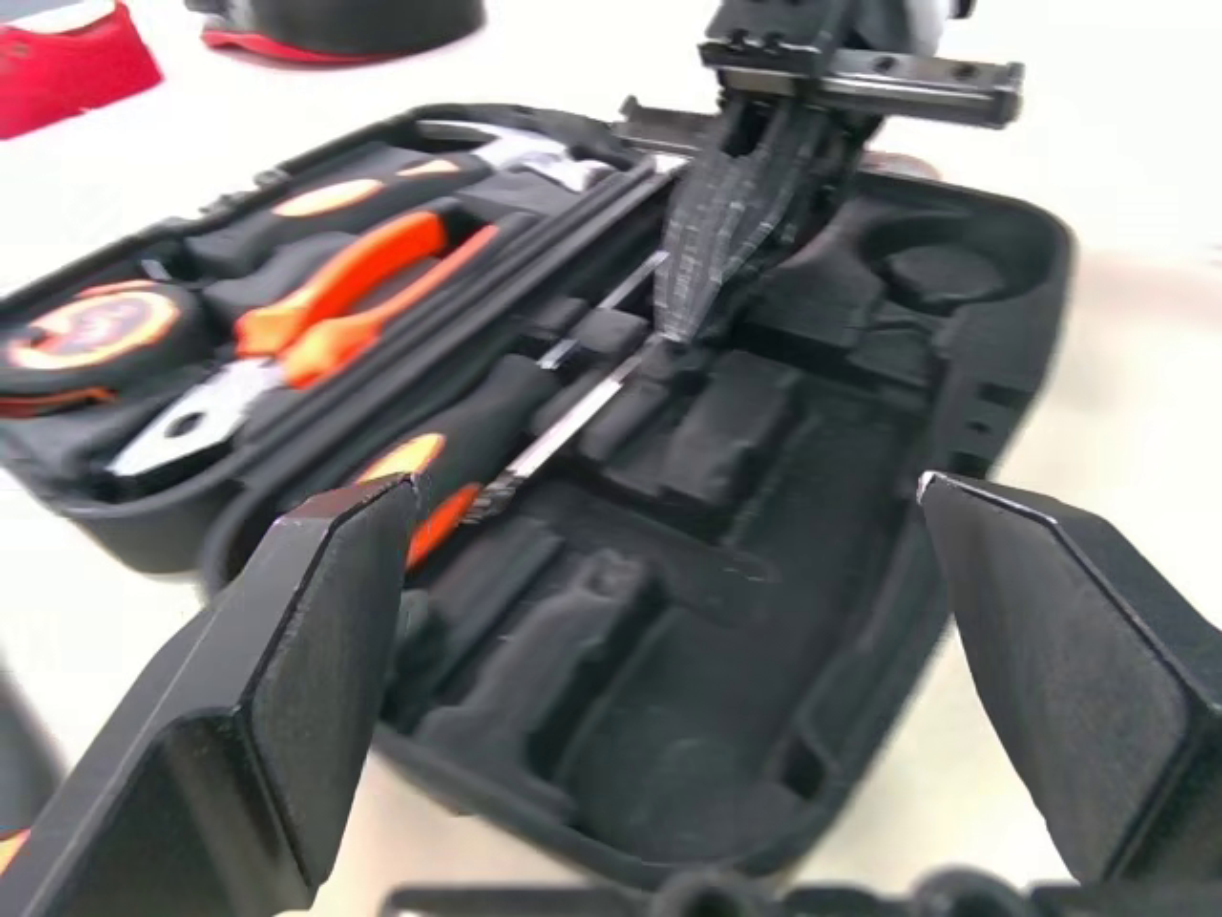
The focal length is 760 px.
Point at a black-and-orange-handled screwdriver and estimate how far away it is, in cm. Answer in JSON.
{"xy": [350, 205], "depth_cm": 28.0}
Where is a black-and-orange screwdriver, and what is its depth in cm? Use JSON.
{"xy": [461, 449], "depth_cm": 18.9}
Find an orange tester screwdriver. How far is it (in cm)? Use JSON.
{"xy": [294, 342], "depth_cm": 22.1}
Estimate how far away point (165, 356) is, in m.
0.23
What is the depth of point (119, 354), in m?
0.22
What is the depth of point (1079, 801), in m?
0.07
